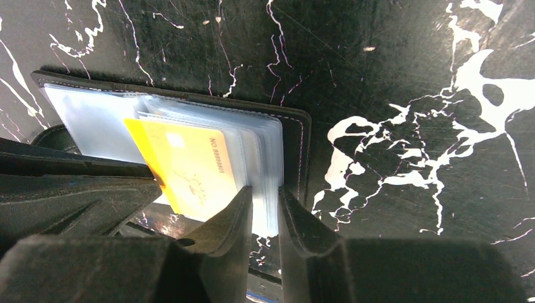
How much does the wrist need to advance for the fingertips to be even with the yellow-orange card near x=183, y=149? I'd say 0.4in.
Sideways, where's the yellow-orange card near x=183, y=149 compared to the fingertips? My estimate is 1.4in left.
